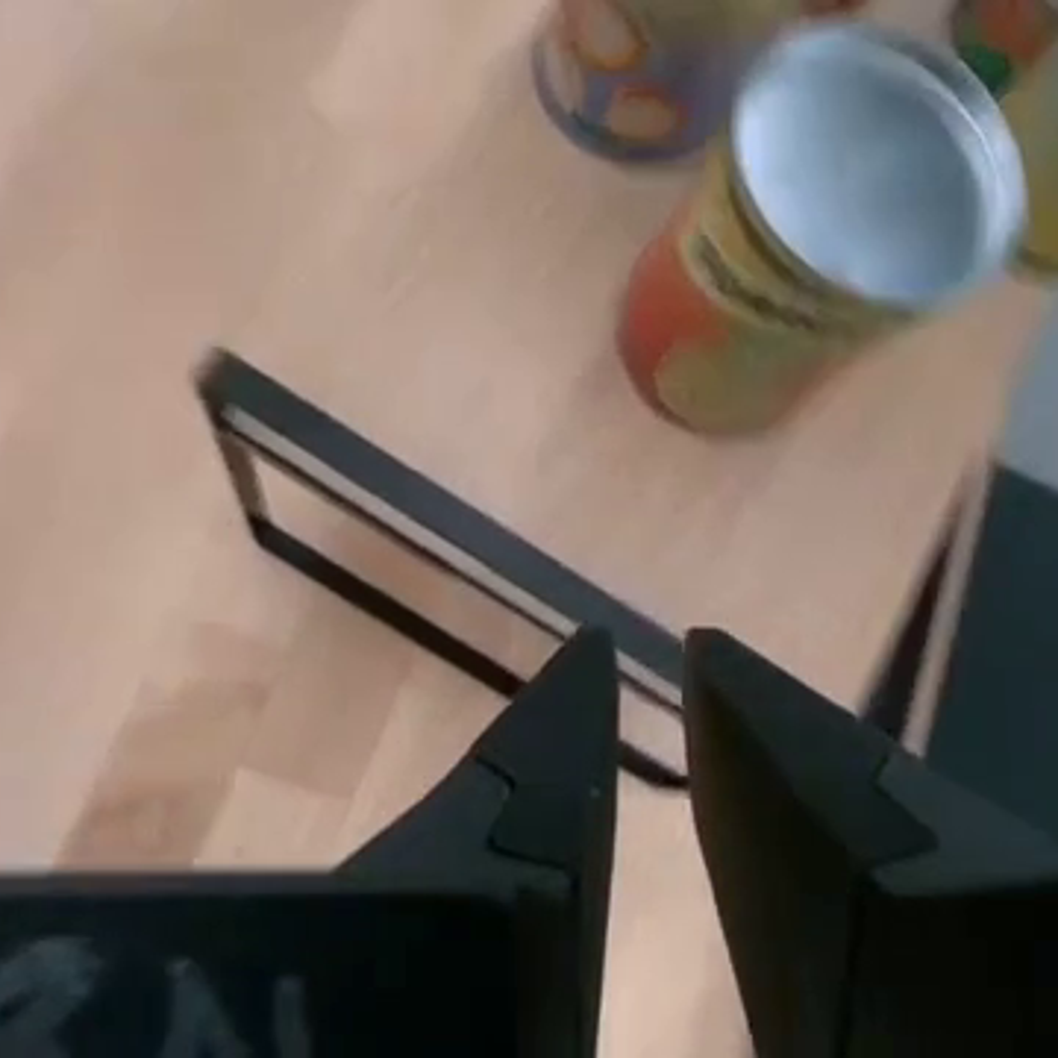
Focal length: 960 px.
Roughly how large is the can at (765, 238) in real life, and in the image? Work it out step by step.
True size ~ 11.0 cm
Edge pixels: (617, 336), (985, 94)
Apparent size = sqrt((985 - 617)**2 + (336 - 94)**2) = 440 px
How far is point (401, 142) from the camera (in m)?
0.447
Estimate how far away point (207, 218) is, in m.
0.421
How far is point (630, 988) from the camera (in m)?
0.389
